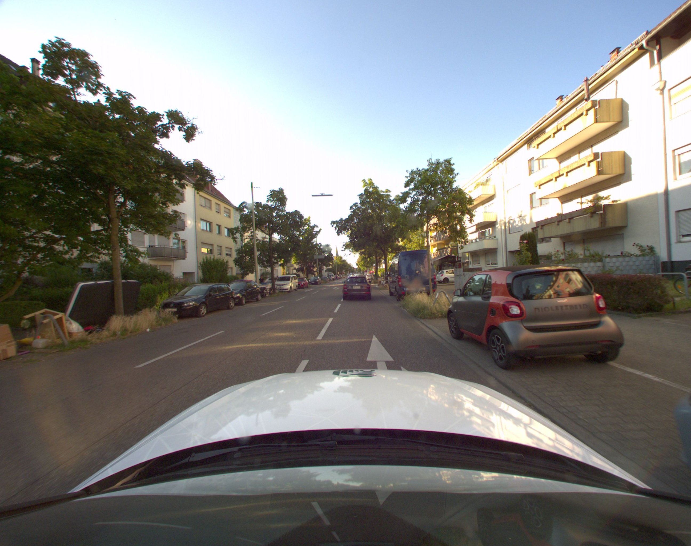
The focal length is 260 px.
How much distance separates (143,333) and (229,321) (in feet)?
8.51

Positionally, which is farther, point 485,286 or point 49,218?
point 49,218

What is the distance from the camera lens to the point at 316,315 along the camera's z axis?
9.73 metres

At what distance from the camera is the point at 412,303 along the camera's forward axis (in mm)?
9457

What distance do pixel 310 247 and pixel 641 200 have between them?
3303 centimetres

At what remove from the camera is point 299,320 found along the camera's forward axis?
28.9 ft

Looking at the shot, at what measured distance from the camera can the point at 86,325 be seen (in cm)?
807

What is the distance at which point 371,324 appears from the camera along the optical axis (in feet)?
25.8

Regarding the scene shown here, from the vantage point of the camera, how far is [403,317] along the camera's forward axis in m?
9.17

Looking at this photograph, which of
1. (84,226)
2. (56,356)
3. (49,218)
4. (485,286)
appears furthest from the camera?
(84,226)

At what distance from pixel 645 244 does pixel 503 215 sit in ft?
41.3

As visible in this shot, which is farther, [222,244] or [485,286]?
[222,244]

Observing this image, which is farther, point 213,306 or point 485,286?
point 213,306

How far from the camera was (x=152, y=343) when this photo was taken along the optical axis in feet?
22.3

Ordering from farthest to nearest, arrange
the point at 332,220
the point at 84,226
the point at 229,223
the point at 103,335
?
the point at 229,223 > the point at 332,220 > the point at 84,226 > the point at 103,335

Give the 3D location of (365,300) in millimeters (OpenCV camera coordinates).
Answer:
(910, 1660, 15098)

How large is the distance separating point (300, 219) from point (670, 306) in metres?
25.2

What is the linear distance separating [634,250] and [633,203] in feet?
7.99

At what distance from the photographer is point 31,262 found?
359 inches

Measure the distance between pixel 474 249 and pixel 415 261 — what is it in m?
18.4

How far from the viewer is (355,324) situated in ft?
25.8

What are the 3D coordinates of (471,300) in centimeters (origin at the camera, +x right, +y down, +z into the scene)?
(230, 54, 490)

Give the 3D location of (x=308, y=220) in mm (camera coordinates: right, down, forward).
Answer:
(-6320, -7496, 38907)
